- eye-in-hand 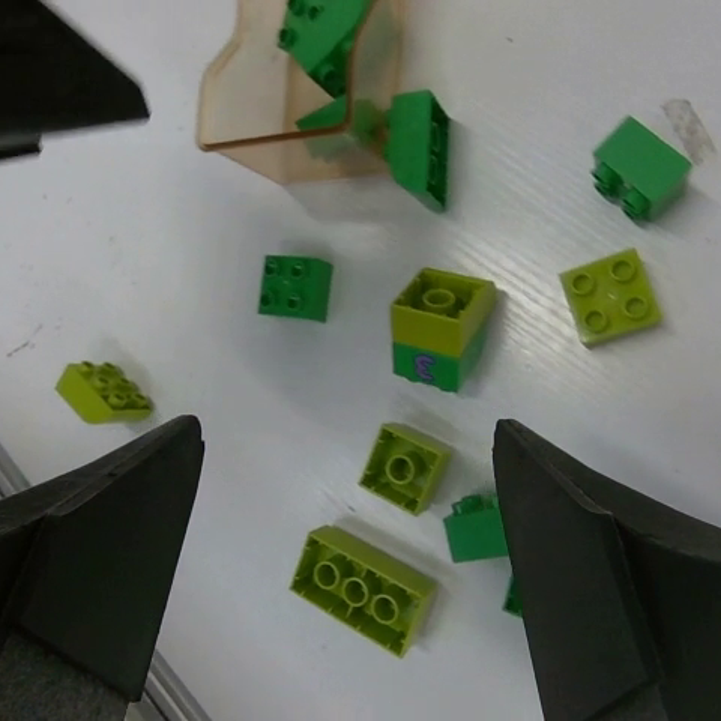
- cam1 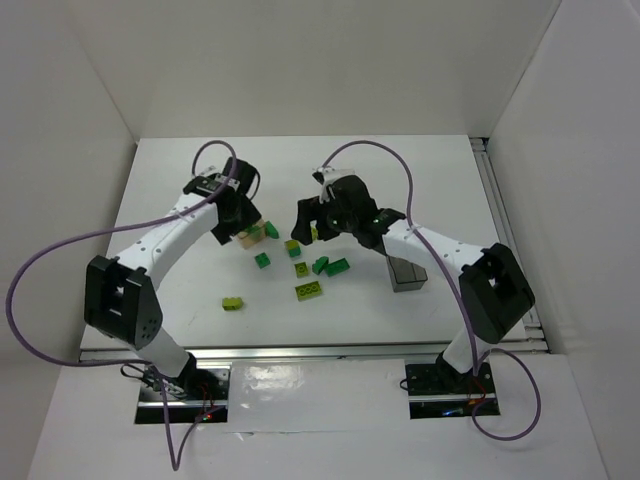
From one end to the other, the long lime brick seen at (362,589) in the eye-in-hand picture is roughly 6.5 centimetres.
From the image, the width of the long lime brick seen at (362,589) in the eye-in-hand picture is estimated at 3.6 centimetres.
